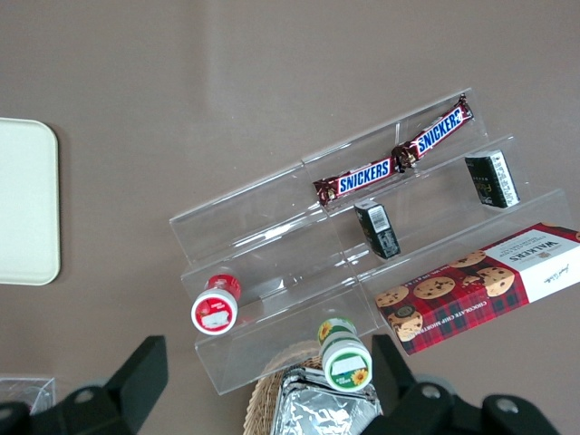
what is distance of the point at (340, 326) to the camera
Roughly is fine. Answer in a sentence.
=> Its depth is about 0.38 meters.
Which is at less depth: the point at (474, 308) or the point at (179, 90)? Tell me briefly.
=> The point at (474, 308), I think.
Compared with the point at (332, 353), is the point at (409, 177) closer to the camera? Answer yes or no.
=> No.
